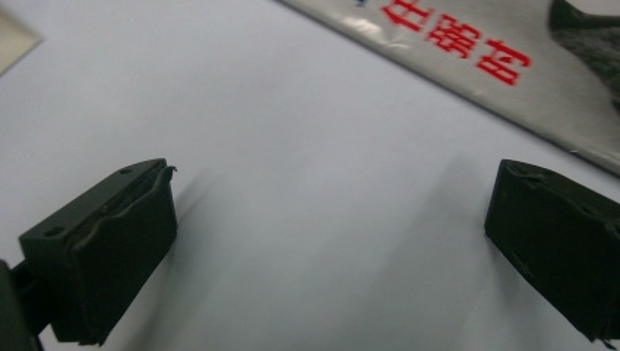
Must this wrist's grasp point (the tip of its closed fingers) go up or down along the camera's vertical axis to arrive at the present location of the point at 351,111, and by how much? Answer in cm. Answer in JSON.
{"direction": "up", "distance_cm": 2.4}

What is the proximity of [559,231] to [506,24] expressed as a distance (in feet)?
0.315

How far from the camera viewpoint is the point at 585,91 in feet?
0.372

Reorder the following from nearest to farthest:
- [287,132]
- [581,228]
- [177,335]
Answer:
[581,228]
[177,335]
[287,132]

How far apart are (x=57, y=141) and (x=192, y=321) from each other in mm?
76

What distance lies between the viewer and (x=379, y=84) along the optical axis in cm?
11.6

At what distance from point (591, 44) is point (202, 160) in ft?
0.495

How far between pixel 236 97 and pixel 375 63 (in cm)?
5.3

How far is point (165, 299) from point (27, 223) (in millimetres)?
47

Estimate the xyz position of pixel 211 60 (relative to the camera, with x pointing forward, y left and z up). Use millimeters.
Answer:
(118, 37, 43)

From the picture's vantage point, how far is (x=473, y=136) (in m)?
0.108

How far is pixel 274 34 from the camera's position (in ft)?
0.404

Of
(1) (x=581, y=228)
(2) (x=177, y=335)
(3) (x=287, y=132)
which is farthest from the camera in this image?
(3) (x=287, y=132)

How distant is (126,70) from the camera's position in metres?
0.116

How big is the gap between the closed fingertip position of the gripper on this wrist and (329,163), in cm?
1.0

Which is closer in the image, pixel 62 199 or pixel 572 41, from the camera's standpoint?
pixel 62 199

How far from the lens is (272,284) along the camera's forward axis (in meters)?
0.090

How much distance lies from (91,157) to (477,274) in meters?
0.126

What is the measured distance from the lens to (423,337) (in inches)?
3.40

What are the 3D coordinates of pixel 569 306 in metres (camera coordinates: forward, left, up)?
(0.064, -0.053, -0.027)

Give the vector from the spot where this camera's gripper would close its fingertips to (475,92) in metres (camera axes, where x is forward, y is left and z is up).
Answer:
(0.001, -0.049, 0.032)

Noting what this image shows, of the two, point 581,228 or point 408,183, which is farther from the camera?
point 408,183

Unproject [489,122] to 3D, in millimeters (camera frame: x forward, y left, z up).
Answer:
(110, -63, 19)

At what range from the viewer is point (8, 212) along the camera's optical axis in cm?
9.6

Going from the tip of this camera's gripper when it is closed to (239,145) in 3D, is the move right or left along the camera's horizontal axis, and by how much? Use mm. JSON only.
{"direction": "left", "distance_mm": 34}

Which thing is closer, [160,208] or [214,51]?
[160,208]

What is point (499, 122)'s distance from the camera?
111 millimetres
